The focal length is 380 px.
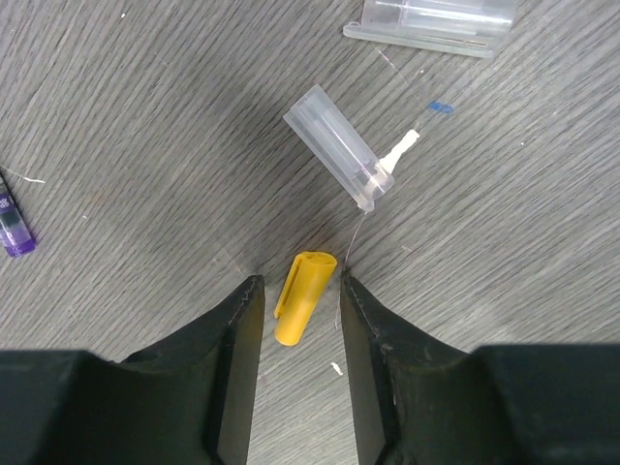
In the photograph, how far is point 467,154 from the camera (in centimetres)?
12.4

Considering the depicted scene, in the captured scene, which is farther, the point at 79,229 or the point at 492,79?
the point at 79,229

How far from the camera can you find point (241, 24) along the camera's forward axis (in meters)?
0.11

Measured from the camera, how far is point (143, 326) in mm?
169

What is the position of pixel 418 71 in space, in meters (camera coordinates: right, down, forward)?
(0.034, -0.050, 0.114)

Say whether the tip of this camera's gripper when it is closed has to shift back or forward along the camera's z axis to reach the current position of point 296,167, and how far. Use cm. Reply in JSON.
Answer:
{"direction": "back", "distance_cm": 1.8}

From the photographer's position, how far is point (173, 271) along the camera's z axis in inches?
6.10

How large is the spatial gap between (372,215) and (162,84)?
8.3 centimetres

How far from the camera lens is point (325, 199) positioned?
135 mm

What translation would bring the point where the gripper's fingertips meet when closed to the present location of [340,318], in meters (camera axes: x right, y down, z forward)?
(0.017, 0.016, 0.008)

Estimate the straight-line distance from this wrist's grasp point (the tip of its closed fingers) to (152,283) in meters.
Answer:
0.06

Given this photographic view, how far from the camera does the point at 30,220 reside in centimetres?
15.1

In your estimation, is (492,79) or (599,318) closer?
(492,79)

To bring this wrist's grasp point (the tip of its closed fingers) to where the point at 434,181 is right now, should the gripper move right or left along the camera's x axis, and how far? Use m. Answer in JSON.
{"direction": "right", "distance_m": 0.046}

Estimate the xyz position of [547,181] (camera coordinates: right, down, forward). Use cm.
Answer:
(8.0, -1.8, 12.5)

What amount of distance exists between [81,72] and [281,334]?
11.7cm

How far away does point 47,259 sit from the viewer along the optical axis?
0.16 metres

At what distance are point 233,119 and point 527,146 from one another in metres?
0.10

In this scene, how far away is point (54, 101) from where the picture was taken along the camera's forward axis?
13.0 cm

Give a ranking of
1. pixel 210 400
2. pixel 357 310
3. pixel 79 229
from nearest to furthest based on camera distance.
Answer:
pixel 210 400
pixel 357 310
pixel 79 229

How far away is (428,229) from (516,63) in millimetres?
57

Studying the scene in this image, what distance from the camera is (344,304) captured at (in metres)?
0.13

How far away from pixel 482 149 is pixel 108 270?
0.15 m

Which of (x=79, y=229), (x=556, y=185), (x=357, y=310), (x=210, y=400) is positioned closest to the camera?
(x=210, y=400)

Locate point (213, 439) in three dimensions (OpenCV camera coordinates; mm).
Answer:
(-18, 39, 73)

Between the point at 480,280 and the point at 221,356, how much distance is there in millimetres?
105
